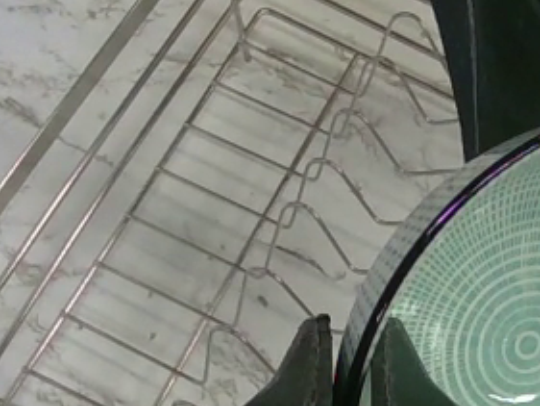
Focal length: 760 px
the depth at the point at 473,243?
[A] 26 cm [B] 15 cm [C] 46 cm
=> [B] 15 cm
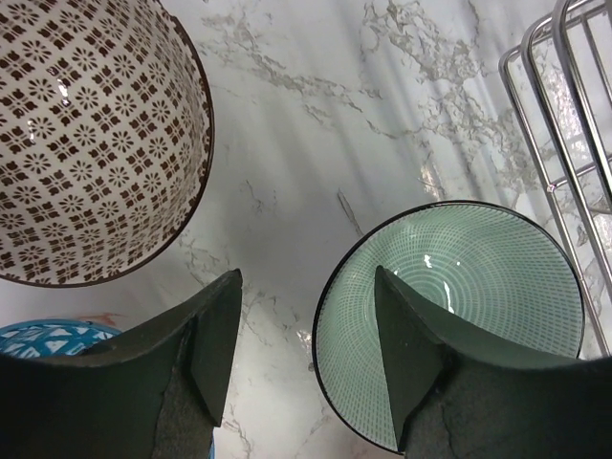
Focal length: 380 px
the depth at the point at 256,94?
[A] 5 cm [B] 9 cm [C] 19 cm
=> [C] 19 cm
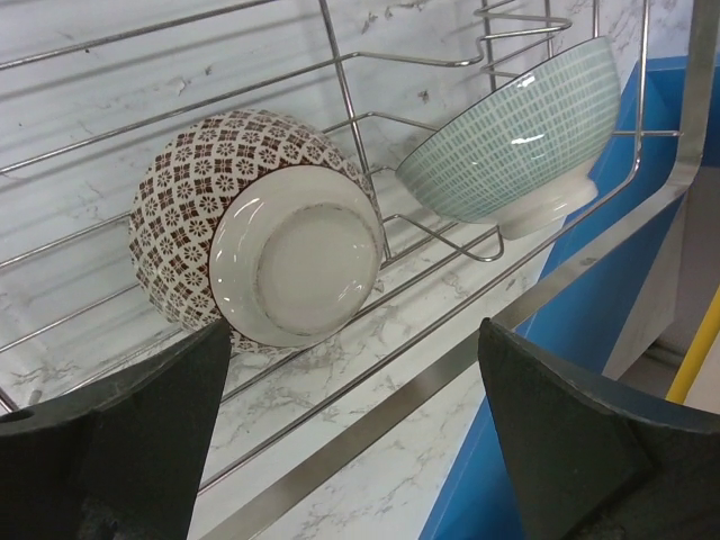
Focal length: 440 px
the depth at the point at 79,431?
[A] 7 cm [B] 4 cm
=> [A] 7 cm
